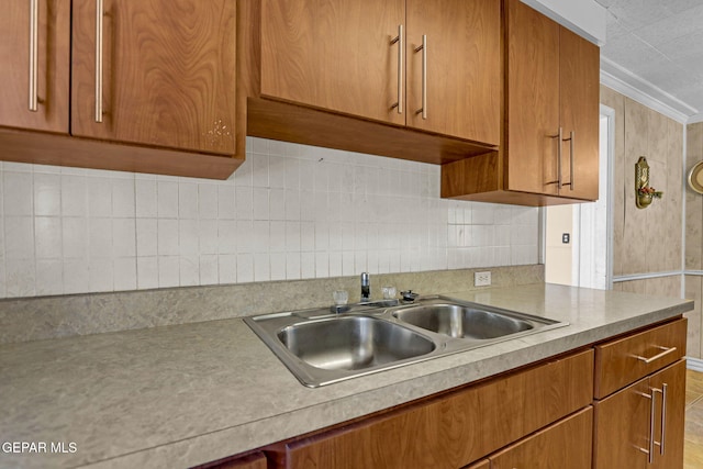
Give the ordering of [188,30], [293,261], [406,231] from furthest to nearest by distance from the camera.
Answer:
[406,231] > [293,261] > [188,30]

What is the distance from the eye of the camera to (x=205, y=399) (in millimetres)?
619

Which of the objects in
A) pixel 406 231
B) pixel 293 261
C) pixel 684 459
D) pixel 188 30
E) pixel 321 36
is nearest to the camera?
pixel 188 30

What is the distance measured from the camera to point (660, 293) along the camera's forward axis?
3109 millimetres

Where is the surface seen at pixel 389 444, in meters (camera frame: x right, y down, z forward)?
(0.08, 0.42, 0.71)

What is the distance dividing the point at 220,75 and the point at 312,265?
2.40 feet

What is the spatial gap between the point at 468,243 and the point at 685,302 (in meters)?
0.93

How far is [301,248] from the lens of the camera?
4.44ft

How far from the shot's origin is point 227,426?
542mm

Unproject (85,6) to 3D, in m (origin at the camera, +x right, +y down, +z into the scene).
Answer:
(-0.54, -0.46, 0.73)

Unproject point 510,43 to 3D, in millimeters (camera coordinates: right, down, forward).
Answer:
(627, -754, 1419)

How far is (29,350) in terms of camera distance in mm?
851

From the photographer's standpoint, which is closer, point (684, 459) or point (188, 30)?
point (188, 30)

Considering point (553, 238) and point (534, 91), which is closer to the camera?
point (534, 91)

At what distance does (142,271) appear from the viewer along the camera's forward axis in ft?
3.57

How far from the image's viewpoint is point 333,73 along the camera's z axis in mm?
1023

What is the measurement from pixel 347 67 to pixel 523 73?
837 mm

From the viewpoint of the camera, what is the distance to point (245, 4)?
93 centimetres

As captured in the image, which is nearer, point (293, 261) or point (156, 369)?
point (156, 369)

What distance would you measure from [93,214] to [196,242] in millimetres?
283

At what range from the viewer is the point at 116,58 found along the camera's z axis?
763 mm

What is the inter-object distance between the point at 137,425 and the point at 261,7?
3.13 ft

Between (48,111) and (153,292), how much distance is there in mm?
552
